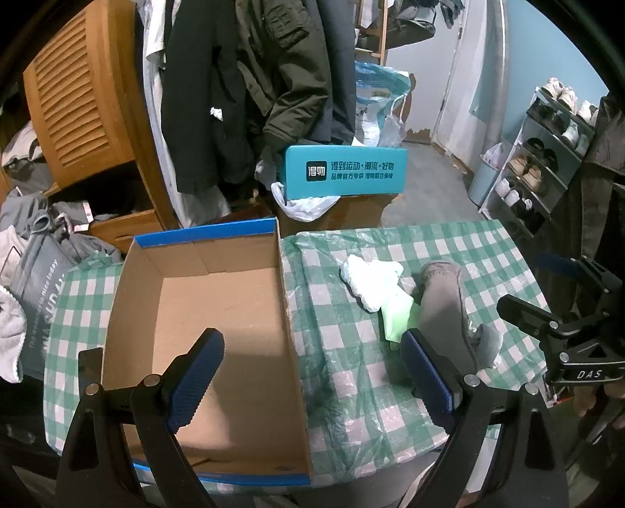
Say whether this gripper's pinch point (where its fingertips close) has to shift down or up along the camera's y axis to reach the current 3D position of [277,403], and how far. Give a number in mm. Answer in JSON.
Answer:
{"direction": "down", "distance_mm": 148}

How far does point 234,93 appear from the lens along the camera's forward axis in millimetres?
433

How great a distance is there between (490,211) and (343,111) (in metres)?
1.202

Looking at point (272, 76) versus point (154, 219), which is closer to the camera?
point (272, 76)

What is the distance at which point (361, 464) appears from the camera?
0.217m

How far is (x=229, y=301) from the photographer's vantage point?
0.357 meters

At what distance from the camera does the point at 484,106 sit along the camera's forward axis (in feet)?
3.523

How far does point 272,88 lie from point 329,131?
0.643 feet

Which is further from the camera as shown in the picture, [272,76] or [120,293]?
[272,76]

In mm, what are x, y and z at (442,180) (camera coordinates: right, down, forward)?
(861, -545, 1335)

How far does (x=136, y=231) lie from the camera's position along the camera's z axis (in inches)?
28.34

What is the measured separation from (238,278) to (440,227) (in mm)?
430

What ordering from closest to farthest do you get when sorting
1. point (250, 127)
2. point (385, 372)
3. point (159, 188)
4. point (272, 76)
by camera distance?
1. point (385, 372)
2. point (272, 76)
3. point (250, 127)
4. point (159, 188)

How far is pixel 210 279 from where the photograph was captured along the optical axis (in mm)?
378

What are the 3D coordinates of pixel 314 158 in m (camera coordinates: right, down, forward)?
(0.008, -0.250, 0.534)

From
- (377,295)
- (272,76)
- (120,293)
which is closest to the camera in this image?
(120,293)

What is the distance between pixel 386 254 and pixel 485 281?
24.5cm

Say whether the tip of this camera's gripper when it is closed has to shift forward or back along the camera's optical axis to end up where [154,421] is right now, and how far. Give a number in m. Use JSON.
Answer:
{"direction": "back", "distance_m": 0.083}

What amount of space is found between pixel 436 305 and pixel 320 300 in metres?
0.173

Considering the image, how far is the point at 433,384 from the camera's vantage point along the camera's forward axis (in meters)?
0.071

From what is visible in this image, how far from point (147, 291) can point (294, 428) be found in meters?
0.295

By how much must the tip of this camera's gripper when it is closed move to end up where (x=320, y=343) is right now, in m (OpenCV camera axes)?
(0.013, 0.076, 0.189)

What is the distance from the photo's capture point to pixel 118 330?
0.729 feet

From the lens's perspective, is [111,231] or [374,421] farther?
[111,231]

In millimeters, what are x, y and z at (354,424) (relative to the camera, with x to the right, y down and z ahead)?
(55, 204, 251)

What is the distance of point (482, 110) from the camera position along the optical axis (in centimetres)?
110.4

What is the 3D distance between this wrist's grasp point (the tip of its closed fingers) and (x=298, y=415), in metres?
0.210
